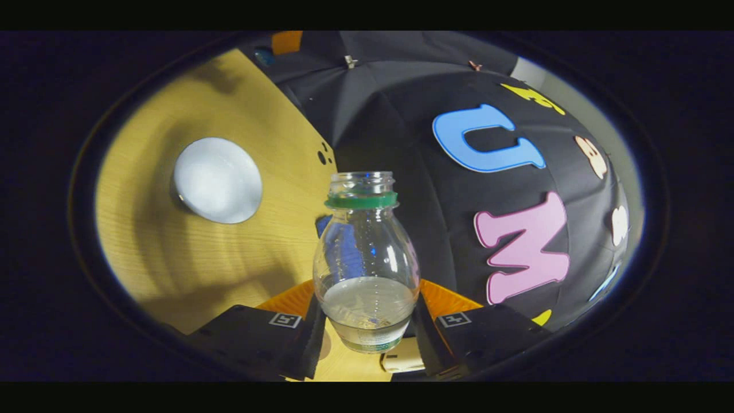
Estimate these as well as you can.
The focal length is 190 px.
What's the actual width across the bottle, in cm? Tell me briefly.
5.6 centimeters or so.
